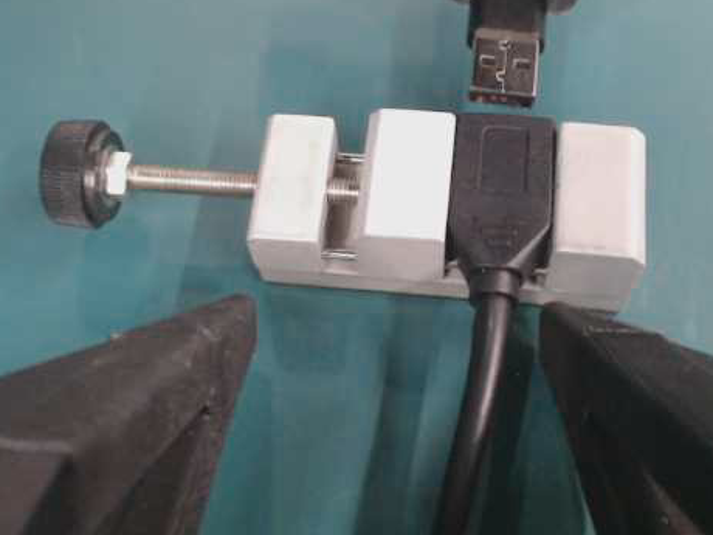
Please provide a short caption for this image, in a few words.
Cable connector clamped for USB insertion
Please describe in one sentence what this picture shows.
A small metal vise on a blue-green surface grips a black cable connector, with a USB plug just beyond it and two dark gripper fingers in the foreground.
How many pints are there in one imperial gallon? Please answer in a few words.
Eight pints
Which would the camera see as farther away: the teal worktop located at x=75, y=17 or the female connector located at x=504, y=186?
teal worktop
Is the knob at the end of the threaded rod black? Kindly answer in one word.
Yes
